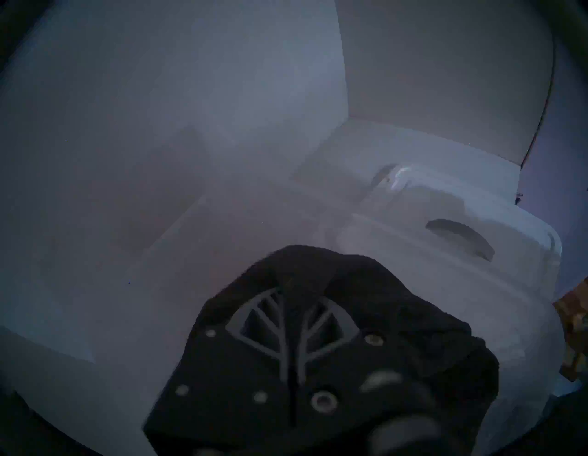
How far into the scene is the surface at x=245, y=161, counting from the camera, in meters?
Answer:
0.490 metres
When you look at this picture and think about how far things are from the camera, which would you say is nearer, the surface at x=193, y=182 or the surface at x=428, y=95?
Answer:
the surface at x=193, y=182
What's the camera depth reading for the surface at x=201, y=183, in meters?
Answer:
0.430 metres
